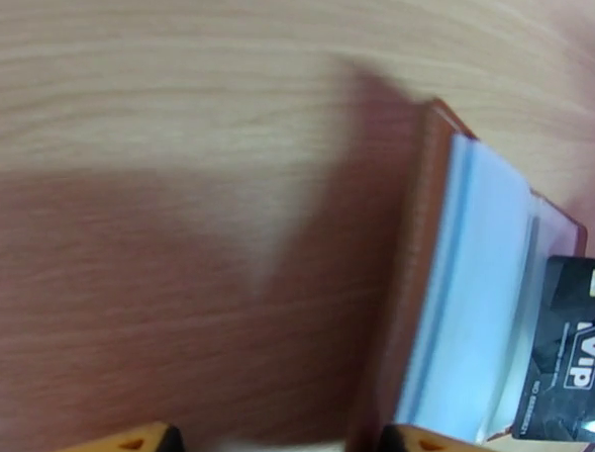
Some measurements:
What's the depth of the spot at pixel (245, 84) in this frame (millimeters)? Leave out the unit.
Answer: 96
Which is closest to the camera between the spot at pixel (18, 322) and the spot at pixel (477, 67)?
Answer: spot at pixel (18, 322)
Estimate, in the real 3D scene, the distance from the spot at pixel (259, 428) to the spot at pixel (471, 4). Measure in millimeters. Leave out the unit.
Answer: 161
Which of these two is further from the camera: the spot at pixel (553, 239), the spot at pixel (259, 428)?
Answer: spot at pixel (553, 239)
